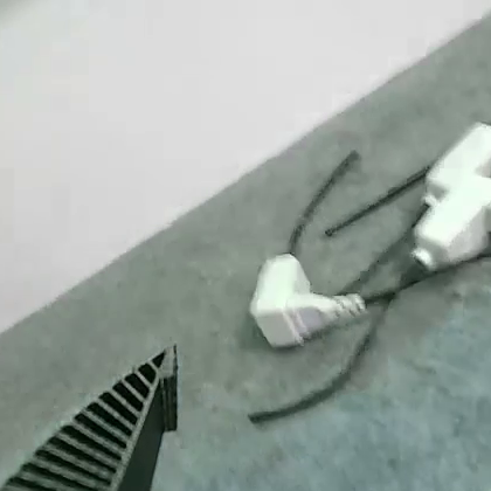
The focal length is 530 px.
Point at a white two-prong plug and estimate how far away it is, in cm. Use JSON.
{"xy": [288, 312], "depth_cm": 28.6}
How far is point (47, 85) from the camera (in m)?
0.399
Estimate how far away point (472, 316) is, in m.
0.261
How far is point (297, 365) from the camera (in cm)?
29.5
